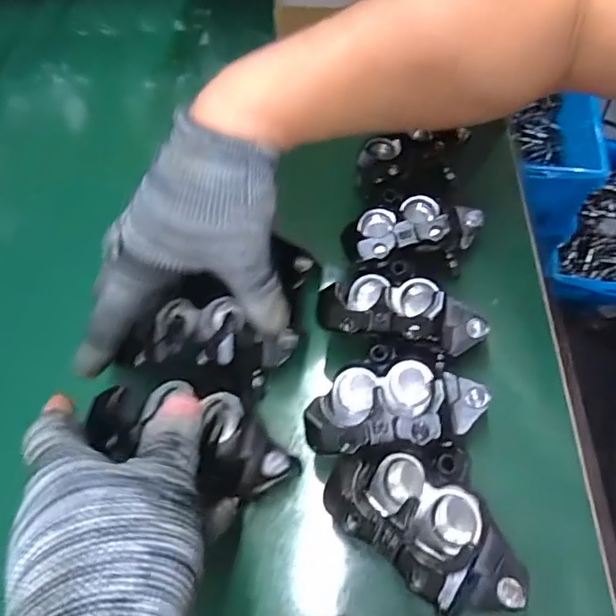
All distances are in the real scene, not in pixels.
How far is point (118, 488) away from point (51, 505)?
0.96 inches

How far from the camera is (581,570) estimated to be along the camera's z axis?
0.504m

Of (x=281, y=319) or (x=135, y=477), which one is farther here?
(x=281, y=319)

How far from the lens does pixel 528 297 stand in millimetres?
587

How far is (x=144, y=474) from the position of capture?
22.3 centimetres

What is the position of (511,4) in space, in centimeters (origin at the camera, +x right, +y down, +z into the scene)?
(11.2, -16.7, 26.2)

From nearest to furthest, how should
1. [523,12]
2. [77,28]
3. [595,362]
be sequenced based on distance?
[523,12] < [595,362] < [77,28]

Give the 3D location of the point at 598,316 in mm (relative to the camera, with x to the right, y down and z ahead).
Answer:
(651, 17, 1132)

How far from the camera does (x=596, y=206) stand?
1186 mm

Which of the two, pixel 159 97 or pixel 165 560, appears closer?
pixel 165 560

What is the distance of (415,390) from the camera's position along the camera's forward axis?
34.1 cm

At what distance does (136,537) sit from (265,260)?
143 millimetres

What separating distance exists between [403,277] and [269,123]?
149mm

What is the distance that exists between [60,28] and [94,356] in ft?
1.742

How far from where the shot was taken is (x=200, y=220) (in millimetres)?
271

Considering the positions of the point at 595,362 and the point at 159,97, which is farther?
the point at 159,97

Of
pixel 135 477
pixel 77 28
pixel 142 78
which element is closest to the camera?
pixel 135 477

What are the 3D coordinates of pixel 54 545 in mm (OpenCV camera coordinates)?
(-84, 78, 202)

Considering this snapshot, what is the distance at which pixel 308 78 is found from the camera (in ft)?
0.848

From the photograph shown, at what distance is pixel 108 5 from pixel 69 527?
0.632 metres

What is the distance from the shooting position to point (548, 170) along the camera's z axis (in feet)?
2.545

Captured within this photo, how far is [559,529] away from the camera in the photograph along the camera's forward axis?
20.66 inches

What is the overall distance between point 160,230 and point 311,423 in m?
0.133
